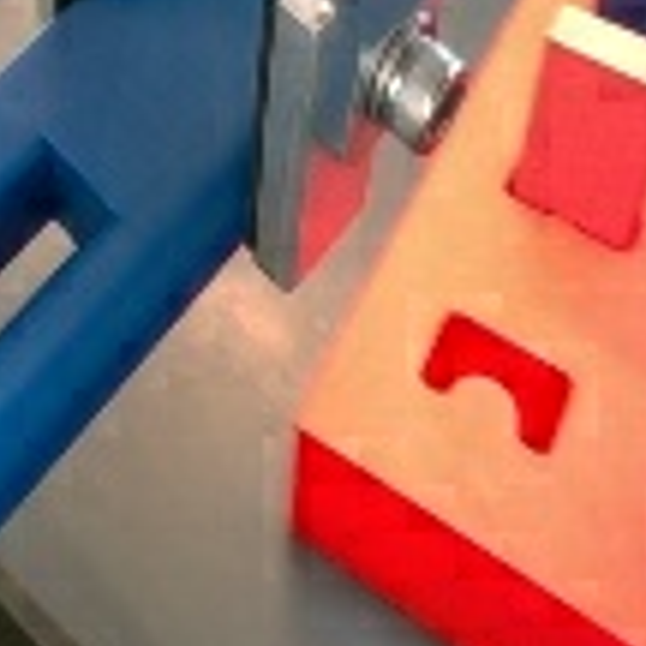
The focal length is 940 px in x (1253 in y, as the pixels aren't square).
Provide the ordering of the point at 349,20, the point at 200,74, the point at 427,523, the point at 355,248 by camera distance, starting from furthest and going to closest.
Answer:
the point at 355,248
the point at 427,523
the point at 200,74
the point at 349,20

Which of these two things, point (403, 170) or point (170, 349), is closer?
point (170, 349)

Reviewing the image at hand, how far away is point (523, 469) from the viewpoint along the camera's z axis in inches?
11.35

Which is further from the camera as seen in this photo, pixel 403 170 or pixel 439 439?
pixel 403 170

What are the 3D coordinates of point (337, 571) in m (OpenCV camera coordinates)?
(0.004, 0.063, 0.322)

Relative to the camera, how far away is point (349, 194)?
130 millimetres

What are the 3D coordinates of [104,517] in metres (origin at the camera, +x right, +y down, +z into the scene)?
(-0.077, 0.052, 0.324)

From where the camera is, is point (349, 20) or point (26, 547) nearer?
point (349, 20)

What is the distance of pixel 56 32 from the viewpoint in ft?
0.450

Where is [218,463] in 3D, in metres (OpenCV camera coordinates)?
(-0.038, 0.038, 0.339)

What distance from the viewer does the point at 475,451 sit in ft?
0.951

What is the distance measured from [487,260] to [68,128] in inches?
8.55

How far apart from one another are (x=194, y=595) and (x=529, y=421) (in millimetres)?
117

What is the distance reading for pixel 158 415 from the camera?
0.347m

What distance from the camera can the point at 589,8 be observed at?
0.397m

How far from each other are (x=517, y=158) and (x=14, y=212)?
9.94 inches

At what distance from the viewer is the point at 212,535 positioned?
32.5 centimetres

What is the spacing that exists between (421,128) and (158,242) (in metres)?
0.035

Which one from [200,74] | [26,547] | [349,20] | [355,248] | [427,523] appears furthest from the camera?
[355,248]

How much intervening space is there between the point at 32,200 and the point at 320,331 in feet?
0.803

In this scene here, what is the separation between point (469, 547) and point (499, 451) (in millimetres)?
25

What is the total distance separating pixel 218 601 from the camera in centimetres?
31.3

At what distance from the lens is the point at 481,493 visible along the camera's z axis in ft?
0.930
